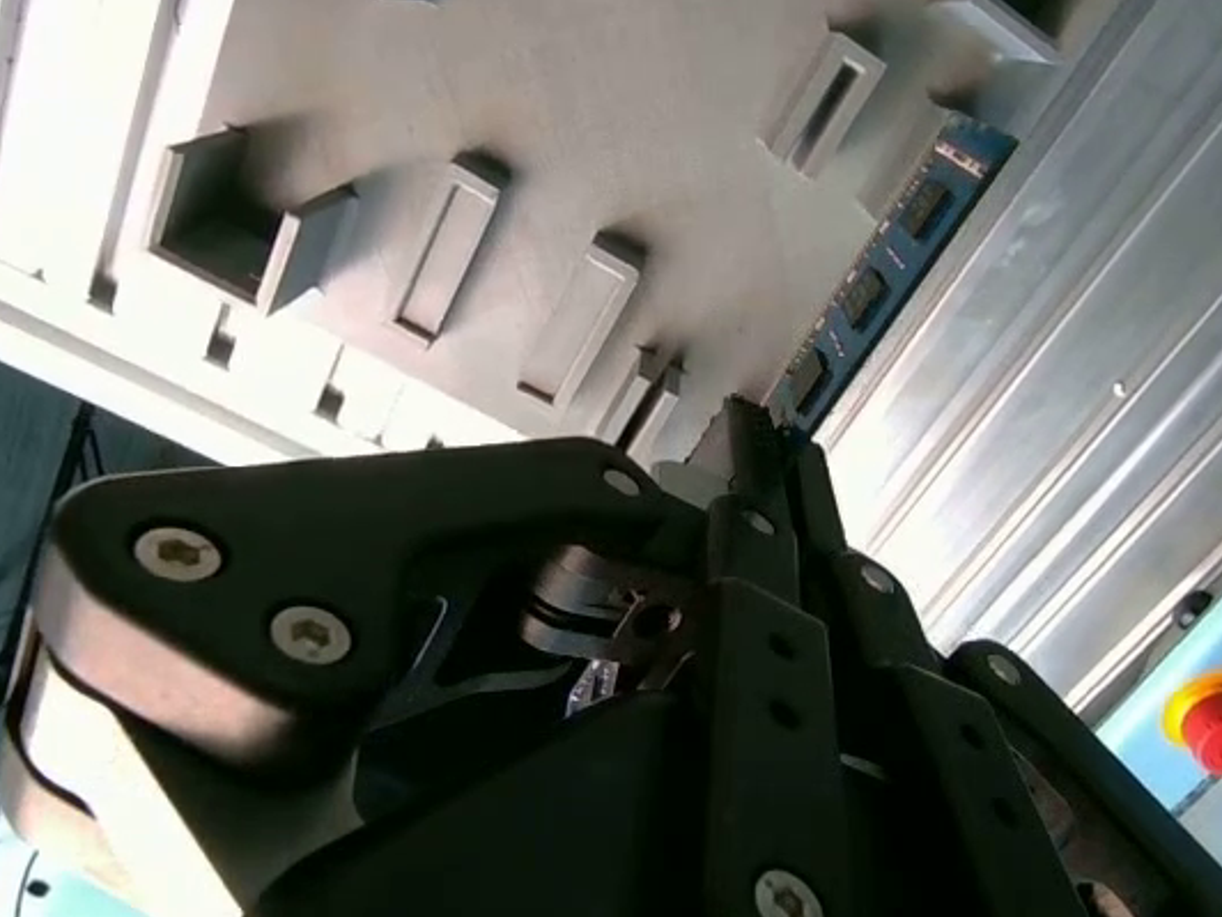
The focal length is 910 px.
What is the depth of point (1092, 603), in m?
0.36
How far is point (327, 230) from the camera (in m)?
0.27
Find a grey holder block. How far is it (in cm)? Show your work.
Position in the image: (841, 79)
Endpoints: (797, 87), (850, 123)
Apparent span = √((850 − 797)² + (123 − 87)²) = 64 px
True span ≈ 1.7 cm
Depth = focal length × true span / apparent span = 910 × 1.7 / 64 = 24.2 cm
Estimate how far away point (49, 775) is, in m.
0.08
